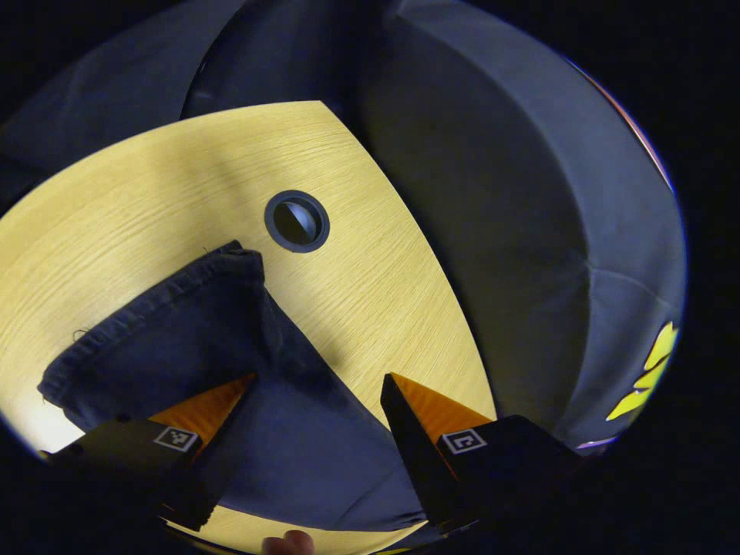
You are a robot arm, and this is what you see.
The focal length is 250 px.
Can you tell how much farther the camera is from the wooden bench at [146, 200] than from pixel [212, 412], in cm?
5.1
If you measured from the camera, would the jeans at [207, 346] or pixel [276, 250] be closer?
jeans at [207, 346]
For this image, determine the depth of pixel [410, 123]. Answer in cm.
27.5
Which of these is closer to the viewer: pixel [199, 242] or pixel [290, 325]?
pixel [199, 242]
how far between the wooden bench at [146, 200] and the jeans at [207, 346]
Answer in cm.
15.0
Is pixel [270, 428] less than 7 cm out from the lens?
No
